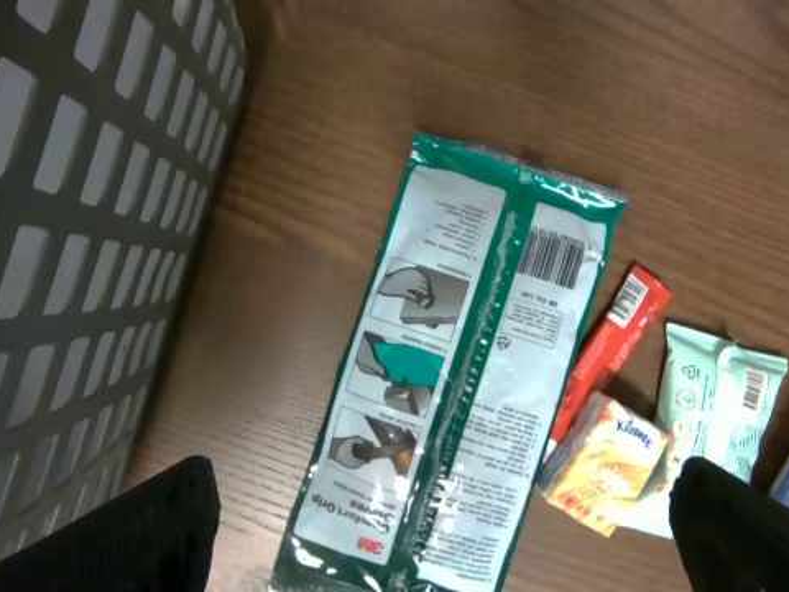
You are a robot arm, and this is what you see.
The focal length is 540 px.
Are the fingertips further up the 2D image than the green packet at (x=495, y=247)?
no
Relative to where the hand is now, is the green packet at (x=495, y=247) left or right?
right
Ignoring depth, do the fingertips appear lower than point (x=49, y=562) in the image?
no
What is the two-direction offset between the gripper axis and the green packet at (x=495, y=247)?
right: 3.2cm; down: 4.5cm
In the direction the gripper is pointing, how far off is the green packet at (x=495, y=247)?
23.5cm
